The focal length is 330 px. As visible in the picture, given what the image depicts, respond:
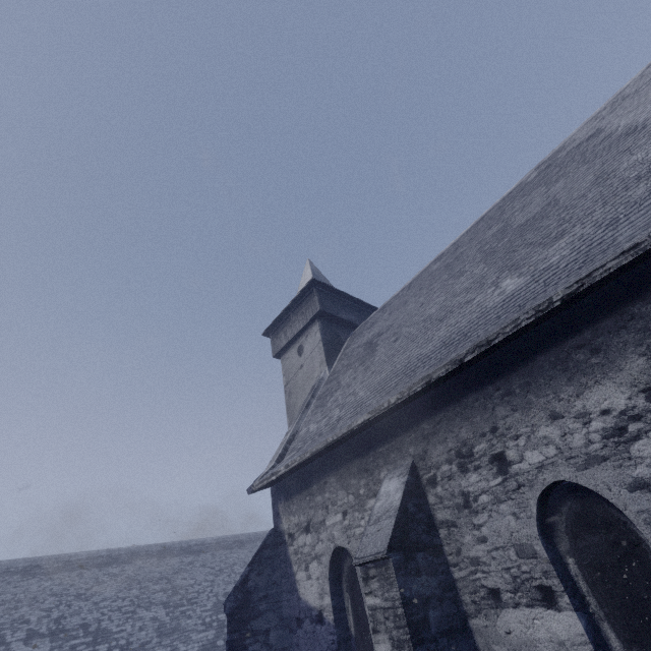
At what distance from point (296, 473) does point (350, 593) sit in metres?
2.67

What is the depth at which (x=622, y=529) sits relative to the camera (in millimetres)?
3768

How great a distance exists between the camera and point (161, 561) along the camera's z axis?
20750mm

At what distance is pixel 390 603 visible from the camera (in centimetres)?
410

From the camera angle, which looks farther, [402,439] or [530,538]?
[402,439]

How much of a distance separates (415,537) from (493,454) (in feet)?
5.43

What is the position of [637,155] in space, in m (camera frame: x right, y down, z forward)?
(5.26, -2.87, 5.49)

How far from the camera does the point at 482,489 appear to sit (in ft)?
15.4

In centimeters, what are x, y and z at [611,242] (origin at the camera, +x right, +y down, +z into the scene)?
(379, -110, 430)

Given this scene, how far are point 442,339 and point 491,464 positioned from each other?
2447mm

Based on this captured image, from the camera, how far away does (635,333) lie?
3848 millimetres

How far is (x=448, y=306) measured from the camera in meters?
7.47

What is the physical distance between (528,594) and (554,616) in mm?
291

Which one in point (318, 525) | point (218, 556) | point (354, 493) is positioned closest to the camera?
point (354, 493)

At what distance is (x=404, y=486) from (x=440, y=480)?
601 mm

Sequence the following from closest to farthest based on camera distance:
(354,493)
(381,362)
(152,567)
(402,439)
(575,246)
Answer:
(575,246)
(402,439)
(354,493)
(381,362)
(152,567)

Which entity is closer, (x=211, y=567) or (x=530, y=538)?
(x=530, y=538)

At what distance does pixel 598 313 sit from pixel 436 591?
167 inches

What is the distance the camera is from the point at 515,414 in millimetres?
4629

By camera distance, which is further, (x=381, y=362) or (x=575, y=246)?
(x=381, y=362)

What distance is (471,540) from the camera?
4637 mm

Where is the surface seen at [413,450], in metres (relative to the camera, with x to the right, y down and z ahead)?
(1.56, 2.21, 5.76)

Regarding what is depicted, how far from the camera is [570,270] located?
462 centimetres
